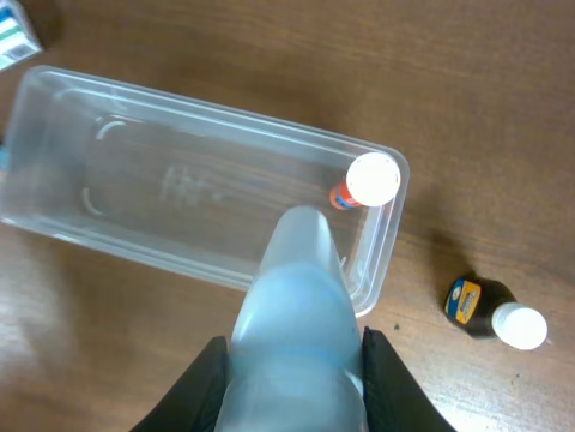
How far does the camera sit from the small bottle at <484, 310>? (Unit: inches)
12.2
Check whether the small bottle at <484, 310> measures more than 0.7 inches from side to side.
Yes.
